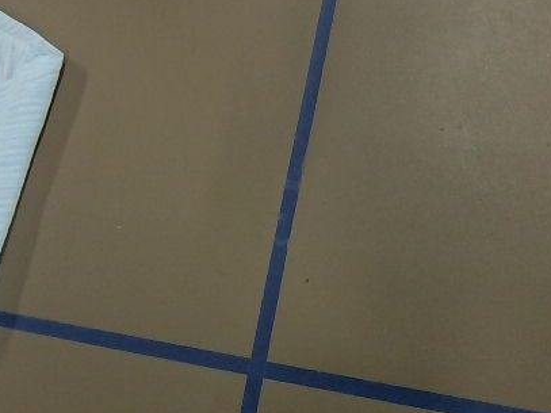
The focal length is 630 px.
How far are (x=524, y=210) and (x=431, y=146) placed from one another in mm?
69

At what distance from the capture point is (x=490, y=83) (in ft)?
1.317

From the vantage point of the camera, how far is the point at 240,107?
0.429 meters

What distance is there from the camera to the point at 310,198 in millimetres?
404

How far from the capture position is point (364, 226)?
393 millimetres

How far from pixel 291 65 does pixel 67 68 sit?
16.8 cm

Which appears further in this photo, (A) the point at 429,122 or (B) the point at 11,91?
(B) the point at 11,91

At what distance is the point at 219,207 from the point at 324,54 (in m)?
0.127

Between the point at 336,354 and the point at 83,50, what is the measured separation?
0.932ft

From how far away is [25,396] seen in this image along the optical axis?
40.5 centimetres

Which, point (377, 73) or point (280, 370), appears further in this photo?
point (377, 73)

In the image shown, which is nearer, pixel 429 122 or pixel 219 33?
pixel 429 122

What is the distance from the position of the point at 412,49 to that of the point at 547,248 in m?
0.156

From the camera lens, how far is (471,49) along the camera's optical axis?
16.12 inches

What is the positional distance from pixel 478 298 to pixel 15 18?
39.3 cm

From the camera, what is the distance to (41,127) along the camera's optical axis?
453 millimetres

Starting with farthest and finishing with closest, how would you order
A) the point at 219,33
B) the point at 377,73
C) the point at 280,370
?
the point at 219,33 → the point at 377,73 → the point at 280,370

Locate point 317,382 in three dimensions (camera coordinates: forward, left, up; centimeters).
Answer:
(37.5, -2.5, -10.4)

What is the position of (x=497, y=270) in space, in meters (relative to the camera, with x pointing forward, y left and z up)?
(0.372, -0.133, -0.038)

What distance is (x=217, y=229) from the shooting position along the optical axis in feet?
1.345

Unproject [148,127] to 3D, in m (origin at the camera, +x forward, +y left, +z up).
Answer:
(0.438, 0.088, 0.055)

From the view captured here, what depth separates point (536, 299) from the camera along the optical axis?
1.193ft

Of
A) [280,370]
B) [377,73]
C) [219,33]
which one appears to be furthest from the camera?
[219,33]
